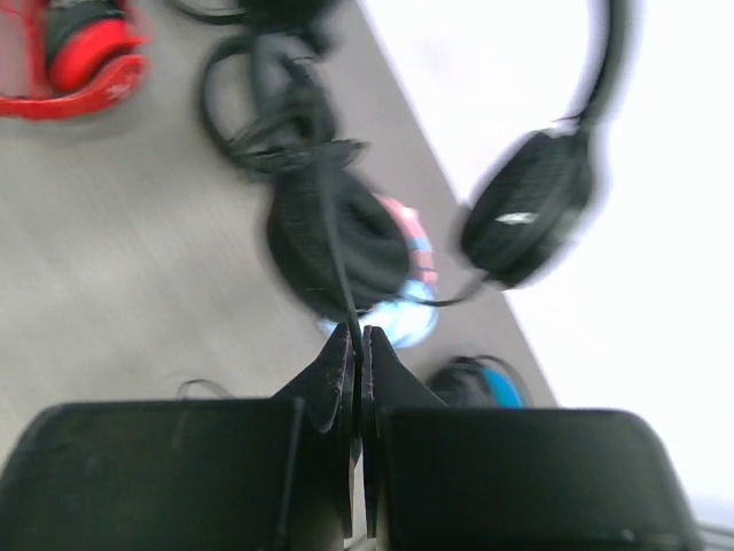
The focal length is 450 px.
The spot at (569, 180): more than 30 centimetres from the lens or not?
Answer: No.
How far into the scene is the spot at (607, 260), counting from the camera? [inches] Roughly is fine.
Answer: ~25 inches.
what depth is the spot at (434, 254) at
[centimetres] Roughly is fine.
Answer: ~67 centimetres.
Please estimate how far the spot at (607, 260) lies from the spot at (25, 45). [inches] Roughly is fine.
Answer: ~28 inches.
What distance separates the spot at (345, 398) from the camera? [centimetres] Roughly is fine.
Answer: ~8 centimetres.
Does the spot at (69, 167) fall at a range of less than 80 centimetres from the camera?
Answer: Yes.
